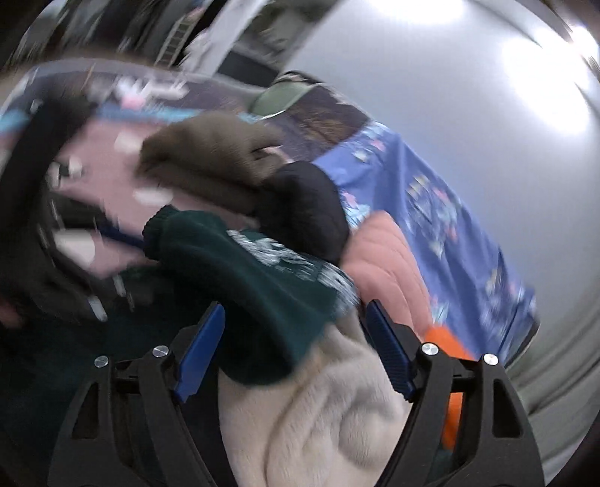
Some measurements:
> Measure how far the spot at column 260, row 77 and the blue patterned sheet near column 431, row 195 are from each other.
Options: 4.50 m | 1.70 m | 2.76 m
2.76 m
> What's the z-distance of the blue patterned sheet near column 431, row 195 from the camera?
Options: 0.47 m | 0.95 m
0.95 m
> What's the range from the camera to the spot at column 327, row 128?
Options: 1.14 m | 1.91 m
1.14 m
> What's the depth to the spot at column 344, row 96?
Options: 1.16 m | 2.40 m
1.16 m
